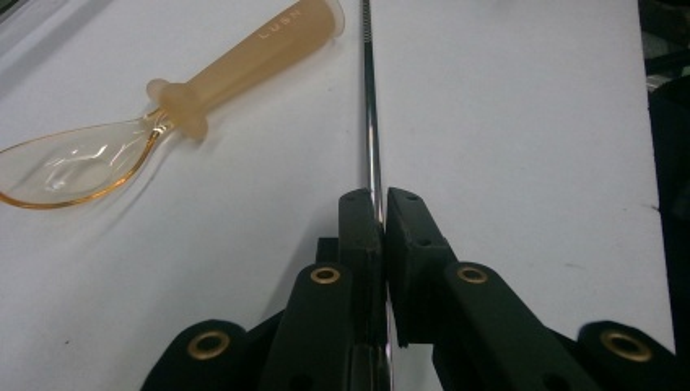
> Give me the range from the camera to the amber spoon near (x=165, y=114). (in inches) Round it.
5 in
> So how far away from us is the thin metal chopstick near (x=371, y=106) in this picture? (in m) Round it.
0.14 m
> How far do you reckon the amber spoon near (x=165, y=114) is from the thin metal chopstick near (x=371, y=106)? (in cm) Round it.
7 cm
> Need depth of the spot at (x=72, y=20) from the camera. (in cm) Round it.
15 cm
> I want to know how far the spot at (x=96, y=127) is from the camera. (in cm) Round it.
12 cm
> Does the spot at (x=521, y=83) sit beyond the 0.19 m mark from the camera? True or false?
false
